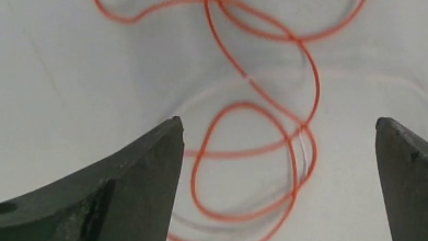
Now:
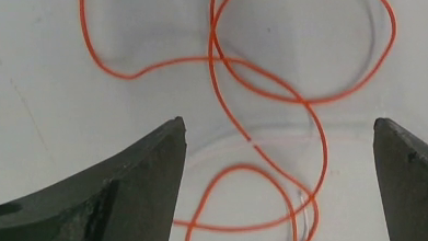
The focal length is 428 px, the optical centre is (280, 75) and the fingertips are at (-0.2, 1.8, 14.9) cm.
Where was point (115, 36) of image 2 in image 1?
out of view
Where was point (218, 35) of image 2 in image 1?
out of view
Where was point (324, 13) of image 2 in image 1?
out of view
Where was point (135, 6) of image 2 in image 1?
out of view
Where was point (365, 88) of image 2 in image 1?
[352, 23]
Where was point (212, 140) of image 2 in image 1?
[212, 80]
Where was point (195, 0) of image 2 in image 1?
out of view
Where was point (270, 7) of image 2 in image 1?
out of view
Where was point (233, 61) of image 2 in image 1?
[227, 1]
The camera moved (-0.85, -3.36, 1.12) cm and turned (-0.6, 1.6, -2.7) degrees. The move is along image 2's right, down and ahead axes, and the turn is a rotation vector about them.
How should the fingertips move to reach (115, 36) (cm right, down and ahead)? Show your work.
Same point in image 1: out of view, so can't triangulate
Depth by eye ≈ 19.4 cm
Right of the camera = (x − centre x) × depth / focal length = (115 − 280) × 19.4 / 428 = -7.5 cm
Down from the camera = (y − centre y) × depth / focal length = (36 − 75) × 19.4 / 428 = -1.8 cm
From the fingertips = (right, down, depth) − fingertips = (-7.5, -1.8, 19.4) − (-0.2, 1.8, 14.9) = (-7.3, -3.6, 4.5) cm
Is that point where the fingertips would close? no
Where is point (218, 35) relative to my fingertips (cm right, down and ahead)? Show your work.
Same point in image 1: out of view, so can't triangulate
Depth by eye ≈ 19.7 cm
Right of the camera = (x − centre x) × depth / focal length = (218 − 280) × 19.7 / 428 = -2.9 cm
Down from the camera = (y − centre y) × depth / focal length = (35 − 75) × 19.7 / 428 = -1.8 cm
From the fingertips = (right, down, depth) − fingertips = (-2.9, -1.8, 19.7) − (-0.2, 1.8, 14.9) = (-2.7, -3.6, 4.8) cm
Is that point where the fingertips would close? no
